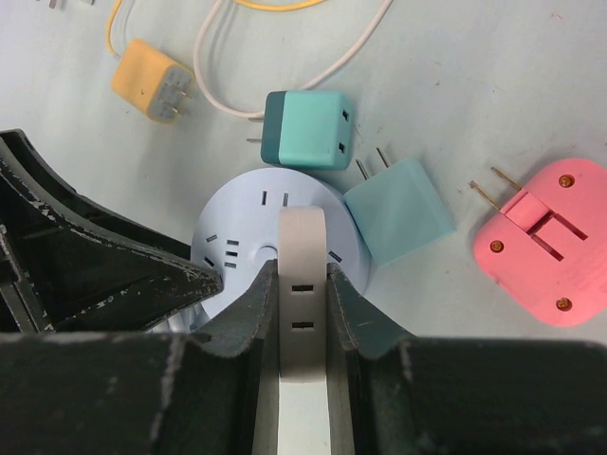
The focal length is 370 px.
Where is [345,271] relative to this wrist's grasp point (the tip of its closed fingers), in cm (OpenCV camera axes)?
(2.0, 0.4, 3.5)

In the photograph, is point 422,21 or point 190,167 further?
point 190,167

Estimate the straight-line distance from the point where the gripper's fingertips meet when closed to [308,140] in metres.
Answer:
0.08

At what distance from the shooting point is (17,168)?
144 millimetres

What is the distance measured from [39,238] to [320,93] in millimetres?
145

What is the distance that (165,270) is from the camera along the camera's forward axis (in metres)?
0.18

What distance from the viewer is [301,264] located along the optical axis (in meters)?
0.13

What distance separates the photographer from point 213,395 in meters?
0.05

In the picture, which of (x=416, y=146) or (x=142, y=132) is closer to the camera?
(x=416, y=146)

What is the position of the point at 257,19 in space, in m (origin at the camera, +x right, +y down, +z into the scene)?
(-0.033, -0.138, 0.242)

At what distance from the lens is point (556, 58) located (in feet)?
0.57

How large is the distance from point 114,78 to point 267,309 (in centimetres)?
23.8

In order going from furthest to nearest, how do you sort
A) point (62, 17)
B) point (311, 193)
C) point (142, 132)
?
point (62, 17) → point (142, 132) → point (311, 193)

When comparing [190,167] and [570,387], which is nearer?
[570,387]

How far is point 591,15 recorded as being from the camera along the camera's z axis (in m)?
0.17

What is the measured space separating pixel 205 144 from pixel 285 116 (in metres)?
0.08

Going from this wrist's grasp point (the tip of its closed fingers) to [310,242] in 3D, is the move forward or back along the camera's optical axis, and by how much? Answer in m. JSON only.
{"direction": "back", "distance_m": 0.020}

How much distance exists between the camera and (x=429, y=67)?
0.20m

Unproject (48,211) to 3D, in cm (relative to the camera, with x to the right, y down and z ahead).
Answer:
(-10.3, -0.7, 14.6)

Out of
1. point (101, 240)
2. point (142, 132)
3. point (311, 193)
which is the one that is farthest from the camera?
point (142, 132)

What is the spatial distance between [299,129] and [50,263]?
13.1cm

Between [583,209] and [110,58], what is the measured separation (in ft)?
1.11

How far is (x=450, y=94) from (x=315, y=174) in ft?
0.28

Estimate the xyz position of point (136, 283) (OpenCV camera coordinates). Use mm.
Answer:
(-82, 26, 177)

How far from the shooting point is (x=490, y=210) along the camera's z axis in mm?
184

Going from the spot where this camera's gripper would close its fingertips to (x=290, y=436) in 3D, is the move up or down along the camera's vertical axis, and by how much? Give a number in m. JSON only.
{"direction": "down", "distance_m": 0.111}

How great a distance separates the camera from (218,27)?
25.5cm
